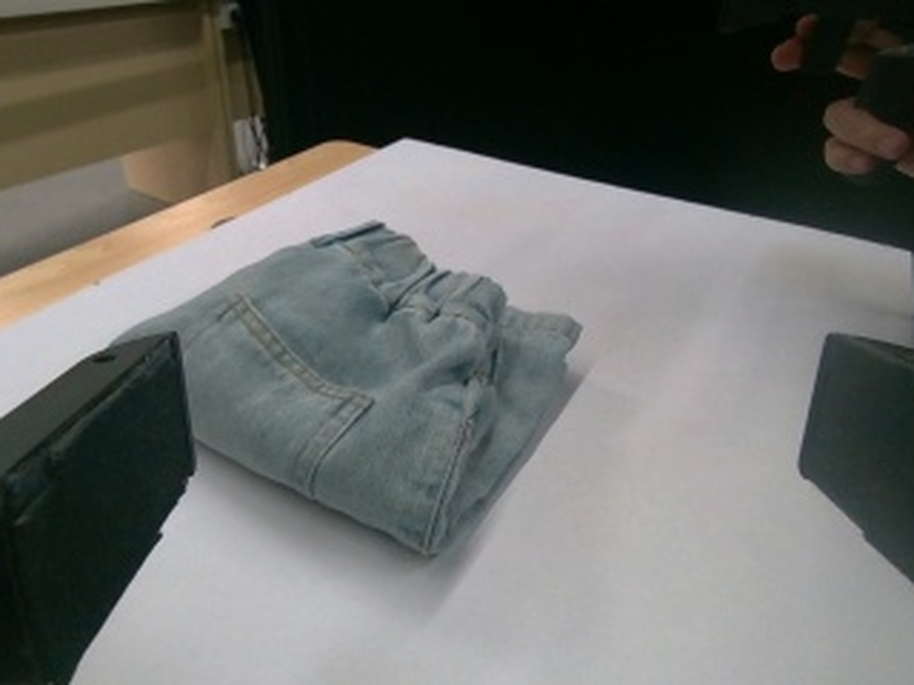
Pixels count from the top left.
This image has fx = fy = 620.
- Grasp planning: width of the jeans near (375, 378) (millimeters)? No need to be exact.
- 176 mm
